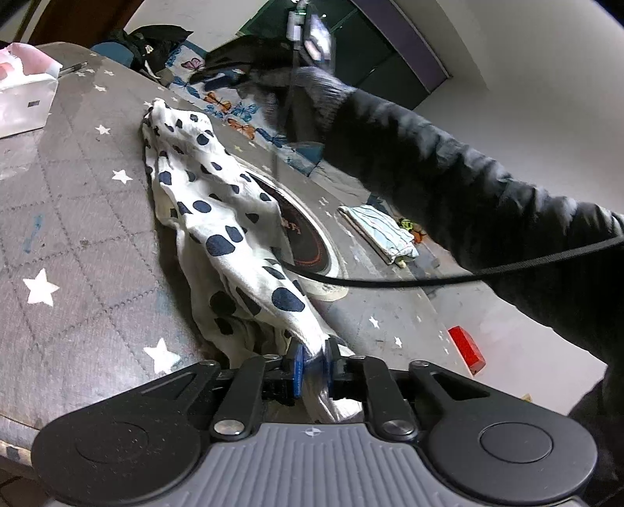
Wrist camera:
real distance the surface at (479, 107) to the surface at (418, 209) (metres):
2.886
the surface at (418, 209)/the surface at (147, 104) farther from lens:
surface at (147, 104)
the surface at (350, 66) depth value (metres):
2.351
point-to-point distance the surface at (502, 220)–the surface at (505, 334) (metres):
1.770
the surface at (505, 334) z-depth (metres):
1.557
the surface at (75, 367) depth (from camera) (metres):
0.101
